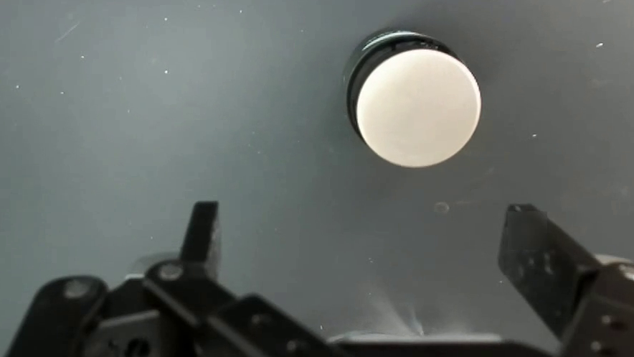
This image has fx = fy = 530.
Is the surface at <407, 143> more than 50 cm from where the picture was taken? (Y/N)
N
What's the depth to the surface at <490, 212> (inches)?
15 in
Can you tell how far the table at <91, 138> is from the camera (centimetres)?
38 cm
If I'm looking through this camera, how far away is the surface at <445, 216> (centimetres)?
39 cm
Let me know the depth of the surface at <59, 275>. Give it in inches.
16 in
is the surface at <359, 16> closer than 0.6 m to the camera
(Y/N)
Y
